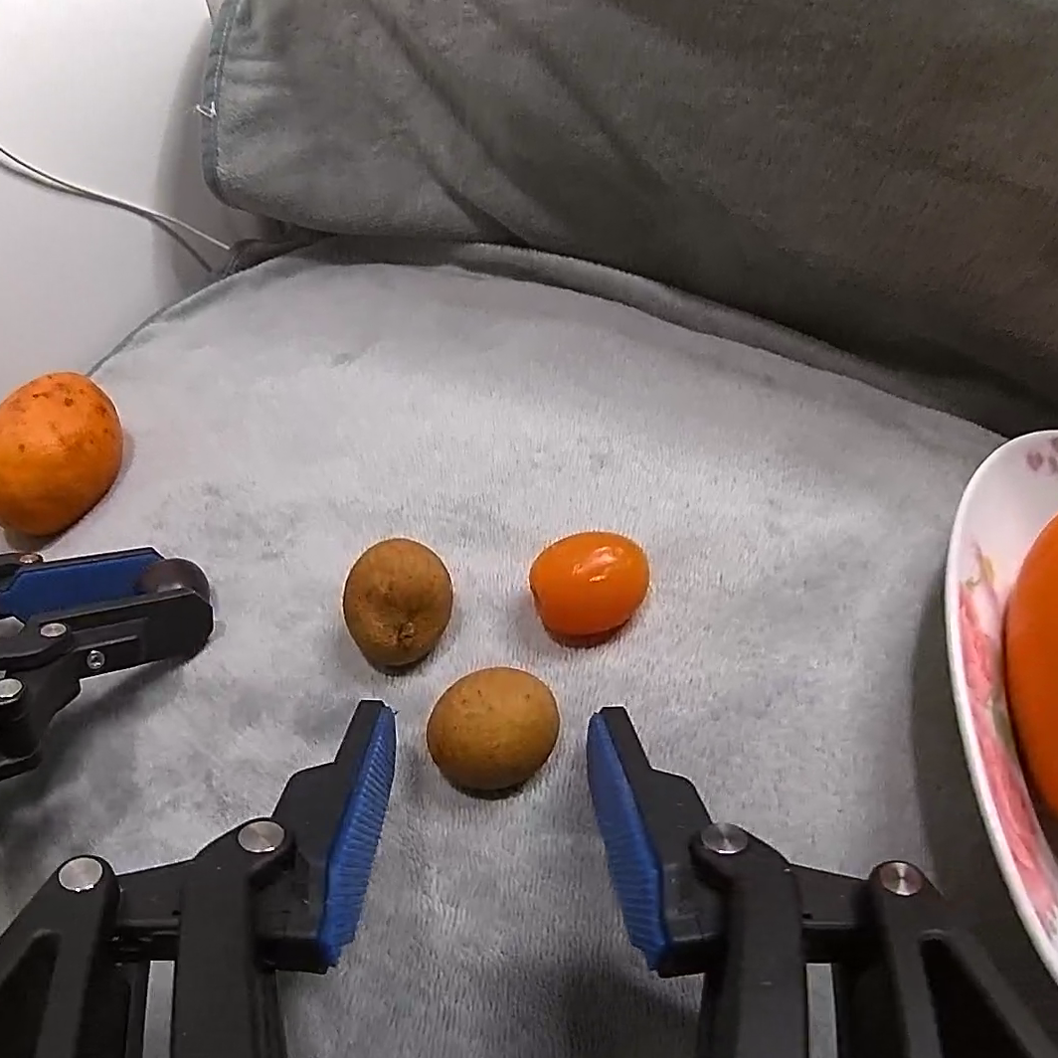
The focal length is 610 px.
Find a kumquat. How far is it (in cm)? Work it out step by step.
Position in the image: (591, 583)
Edge pixels: (534, 606), (648, 566)
Span in the image = sqrt((648 - 534)**2 + (606 - 566)**2) = 121 px
Actual span ~ 2.8 cm
Depth = focal length * actual span / span in the image = 610 * 2.8 / 121 = 14.1 cm
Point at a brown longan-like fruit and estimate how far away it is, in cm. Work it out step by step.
Position in the image: (397, 603)
Edge pixels: (365, 551), (432, 652)
Span in the image = sqrt((432 - 365)**2 + (652 - 551)**2) = 121 px
Actual span ~ 2.8 cm
Depth = focal length * actual span / span in the image = 610 * 2.8 / 121 = 14.1 cm
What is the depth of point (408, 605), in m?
0.137
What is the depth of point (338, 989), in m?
0.099
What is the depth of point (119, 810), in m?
0.129
